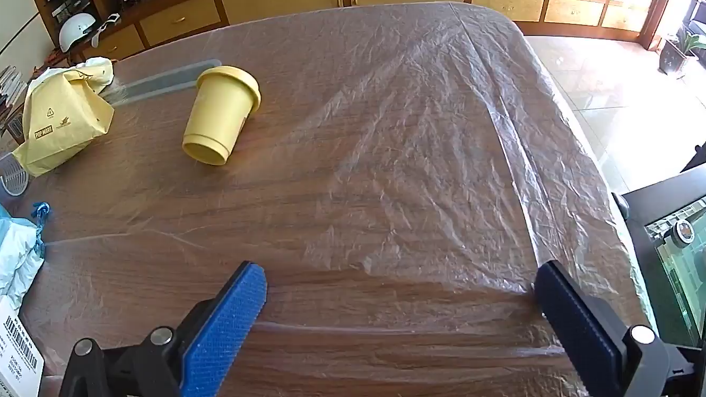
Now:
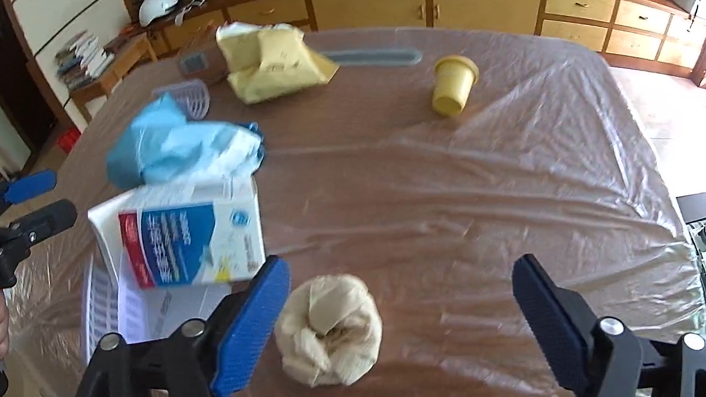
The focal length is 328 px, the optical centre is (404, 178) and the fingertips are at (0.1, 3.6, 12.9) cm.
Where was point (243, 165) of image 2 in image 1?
[24, 267]
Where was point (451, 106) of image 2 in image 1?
[205, 153]
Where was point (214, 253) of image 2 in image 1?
out of view
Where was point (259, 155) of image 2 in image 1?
[38, 251]
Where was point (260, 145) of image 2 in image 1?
[37, 238]
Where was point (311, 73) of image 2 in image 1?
[85, 127]
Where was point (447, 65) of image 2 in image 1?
[205, 84]
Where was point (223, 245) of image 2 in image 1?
out of view
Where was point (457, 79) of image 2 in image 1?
[215, 108]
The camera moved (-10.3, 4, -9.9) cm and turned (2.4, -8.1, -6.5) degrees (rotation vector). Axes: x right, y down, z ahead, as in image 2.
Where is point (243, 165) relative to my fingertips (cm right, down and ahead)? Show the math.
Same point in image 1: (24, 267)
Lens distortion: too large to triangulate
Depth: about 20.0 cm
Right of the camera: about -10.7 cm
Down from the camera: about -0.8 cm
Offset = (right, down, depth) - fingertips = (-10.7, -0.8, 20.0) - (0.1, 3.6, 12.9) = (-10.8, -4.4, 7.1) cm
Is that point where the fingertips would close? no
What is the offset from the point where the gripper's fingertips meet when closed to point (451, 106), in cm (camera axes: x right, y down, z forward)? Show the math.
Same point in image 1: (205, 153)
Lens distortion: too large to triangulate
Depth: about 23.5 cm
Right of the camera = (x - centre x) * depth / focal length = (451 - 404) * 23.5 / 328 = 3.4 cm
Down from the camera = (y - centre y) * depth / focal length = (106 - 178) * 23.5 / 328 = -5.2 cm
Offset = (right, down, depth) - fingertips = (3.4, -5.2, 23.5) - (0.1, 3.6, 12.9) = (3.3, -8.8, 10.6) cm
Is that point where the fingertips would close? no
